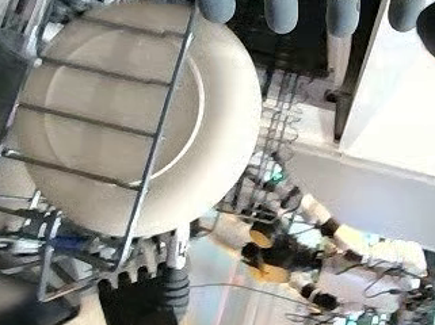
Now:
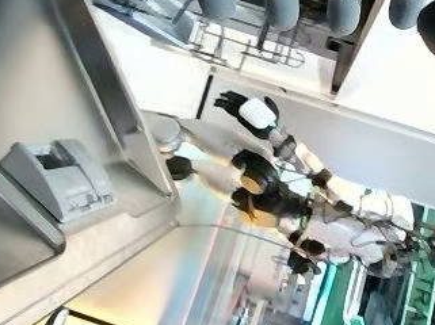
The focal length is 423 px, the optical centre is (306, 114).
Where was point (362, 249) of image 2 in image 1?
[376, 300]
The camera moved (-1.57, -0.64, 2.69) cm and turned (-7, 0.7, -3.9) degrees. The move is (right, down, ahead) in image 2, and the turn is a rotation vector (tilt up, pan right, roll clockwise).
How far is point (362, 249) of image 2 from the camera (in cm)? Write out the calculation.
In image 1: (376, 300)
Lens distortion: small
Without the rotation = (376, 300) rotated by (7, -0.7, 3.9) degrees = (357, 245)
Disparity in x = 357 - 362 = -5 px, too small to triangulate
Estimated depth ≈ 129.9 cm
